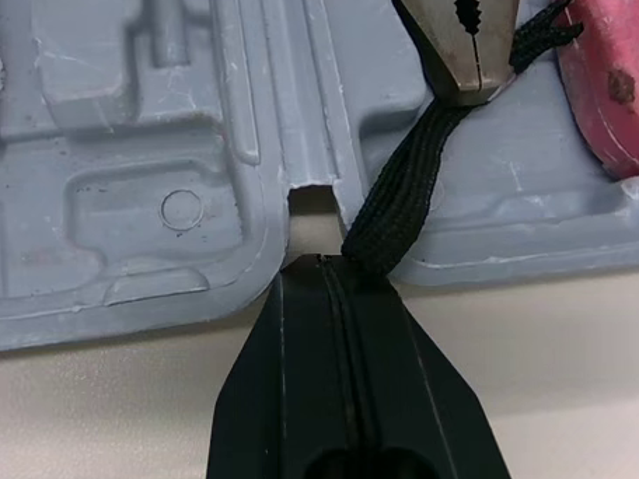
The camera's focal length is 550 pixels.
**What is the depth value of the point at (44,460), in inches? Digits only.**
3.7

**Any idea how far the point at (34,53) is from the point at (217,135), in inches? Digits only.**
1.6

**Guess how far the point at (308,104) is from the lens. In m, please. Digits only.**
0.101

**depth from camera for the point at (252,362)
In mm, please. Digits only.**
72

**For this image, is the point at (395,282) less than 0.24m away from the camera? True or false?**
True

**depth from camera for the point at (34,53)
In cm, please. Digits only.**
10.1

